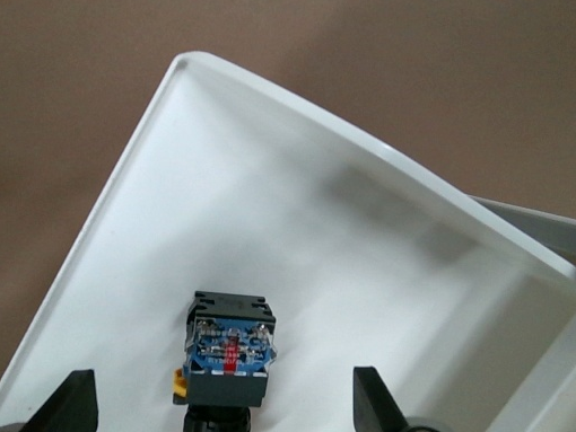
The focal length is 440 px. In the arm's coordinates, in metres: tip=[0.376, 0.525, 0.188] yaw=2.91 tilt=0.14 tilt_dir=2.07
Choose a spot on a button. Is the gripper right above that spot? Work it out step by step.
Button: at (224, 385)
Where the gripper would land: (223, 362)
Error right in the image ≈ -0.001 m
Error up in the image ≈ -0.010 m
Image right, in the arm's axes = (cos(yaw), sin(yaw)) = (cos(2.91), sin(2.91)) = (-0.973, 0.230)
Image up, in the arm's axes = (-sin(yaw), cos(yaw)) = (-0.230, -0.973)
Move = error right * image right + error up * image up = -0.001 * (-0.973, 0.230) + (-0.010) * (-0.230, -0.973) = (0.003, 0.010) m
New position = tip + move = (0.376, 0.525) + (0.003, 0.010) = (0.379, 0.535) m
Distance to move = sqrt(0.003^2 + 0.010^2) = 0.010 m
Lined up (within 0.02 m)? 0.010 < 0.02, so yes
